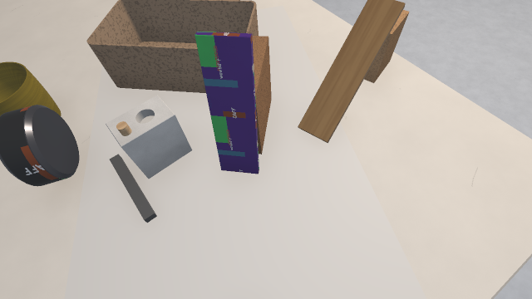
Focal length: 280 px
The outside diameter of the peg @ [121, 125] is 0.010 meters.
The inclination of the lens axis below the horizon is 56°.
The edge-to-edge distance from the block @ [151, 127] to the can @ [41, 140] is 0.064 meters.
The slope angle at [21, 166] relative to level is 66°.
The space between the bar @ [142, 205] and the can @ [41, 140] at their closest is 0.038 meters.
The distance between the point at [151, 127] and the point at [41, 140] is 0.112 meters.
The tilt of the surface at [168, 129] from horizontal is 90°.
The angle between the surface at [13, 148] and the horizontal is 40°.
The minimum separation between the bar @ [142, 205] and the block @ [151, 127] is 0.012 meters.
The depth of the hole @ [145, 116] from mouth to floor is 0.011 meters.
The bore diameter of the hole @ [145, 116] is 0.020 meters.
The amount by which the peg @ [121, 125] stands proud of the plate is 0.011 meters.
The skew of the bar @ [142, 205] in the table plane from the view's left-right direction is 51°.
